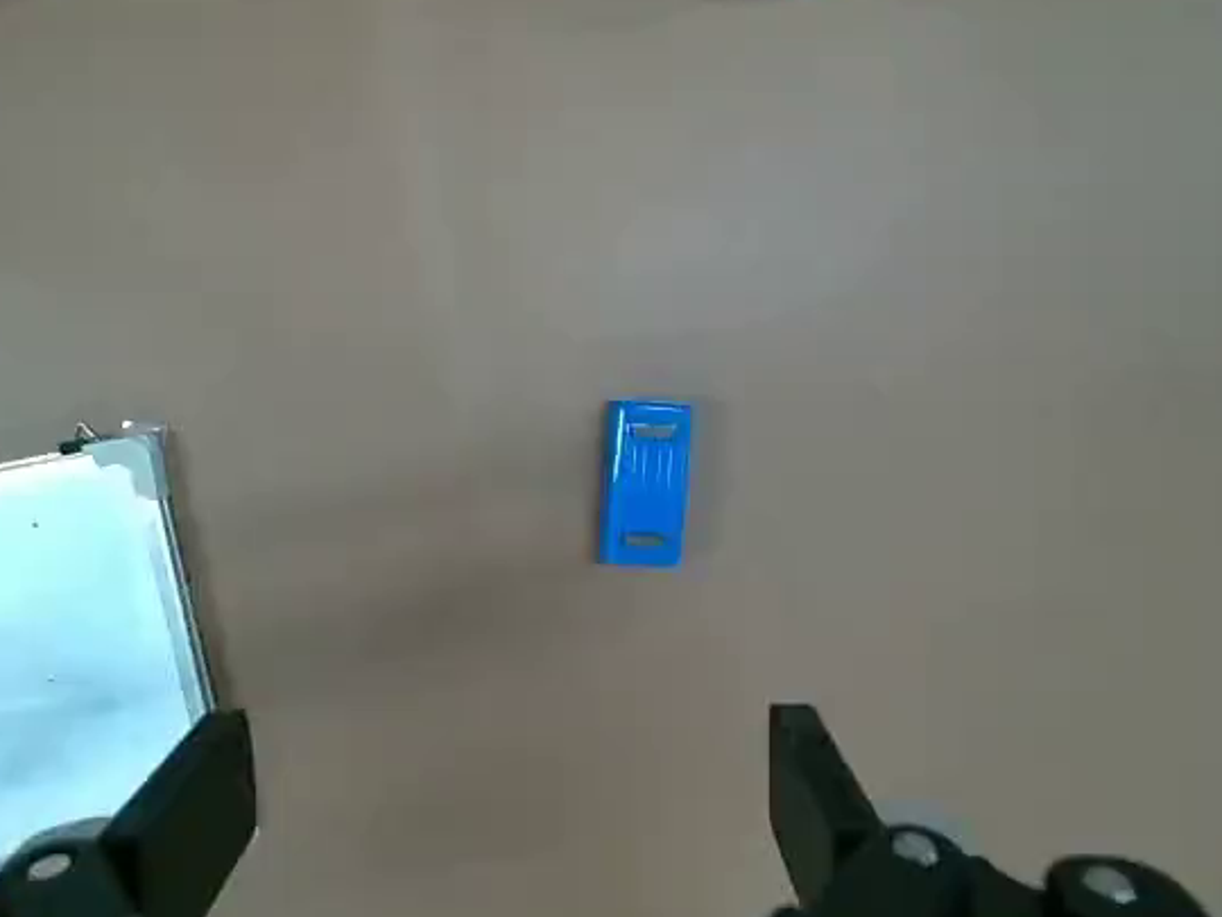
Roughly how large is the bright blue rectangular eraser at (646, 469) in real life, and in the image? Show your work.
Real span ≈ 10.7 cm
Opposite edges: (641, 564), (650, 401)
Apparent span = √((650 - 641)² + (564 - 401)²) = 163 px
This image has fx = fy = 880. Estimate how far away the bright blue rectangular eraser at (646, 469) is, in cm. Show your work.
Depth = focal length · real span / apparent span = 880 · 10.7 / 163 = 57.8 cm
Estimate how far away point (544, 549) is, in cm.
60.9
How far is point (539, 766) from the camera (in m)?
0.621
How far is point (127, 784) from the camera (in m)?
0.621
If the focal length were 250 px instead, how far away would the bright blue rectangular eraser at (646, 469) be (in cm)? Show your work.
Depth = focal length · real span / apparent span = 250 · 10.7 / 163 = 16.4 cm
